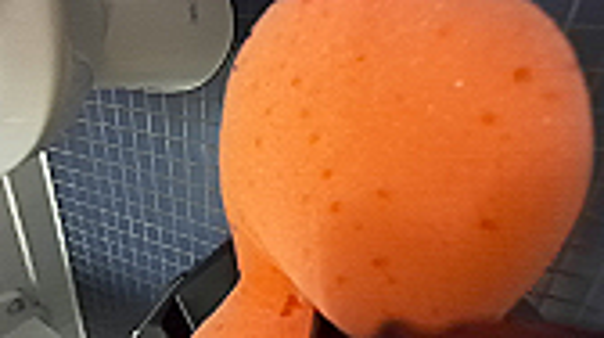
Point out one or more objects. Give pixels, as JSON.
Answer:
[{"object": "sponge", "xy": [404, 163]}]

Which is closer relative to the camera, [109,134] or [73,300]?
[109,134]

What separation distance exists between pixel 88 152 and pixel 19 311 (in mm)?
541

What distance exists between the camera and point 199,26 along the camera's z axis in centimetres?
47.9

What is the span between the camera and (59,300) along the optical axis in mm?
1027

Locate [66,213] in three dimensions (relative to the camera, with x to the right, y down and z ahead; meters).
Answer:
(-0.719, 0.134, 0.989)

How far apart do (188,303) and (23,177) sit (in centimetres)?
73.1

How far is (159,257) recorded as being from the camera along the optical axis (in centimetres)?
89.2

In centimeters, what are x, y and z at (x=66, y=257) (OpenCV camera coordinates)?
(-74.8, 28.1, 102.9)

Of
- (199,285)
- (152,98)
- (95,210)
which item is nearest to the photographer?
(199,285)

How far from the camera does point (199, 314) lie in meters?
0.534

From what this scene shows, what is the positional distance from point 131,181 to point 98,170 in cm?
12.1

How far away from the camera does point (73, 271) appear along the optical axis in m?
1.072

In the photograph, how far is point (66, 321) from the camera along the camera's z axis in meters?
1.056

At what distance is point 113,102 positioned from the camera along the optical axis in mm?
746

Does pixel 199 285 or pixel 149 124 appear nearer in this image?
pixel 199 285

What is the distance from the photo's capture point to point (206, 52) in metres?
0.515

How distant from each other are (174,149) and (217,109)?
0.543 ft
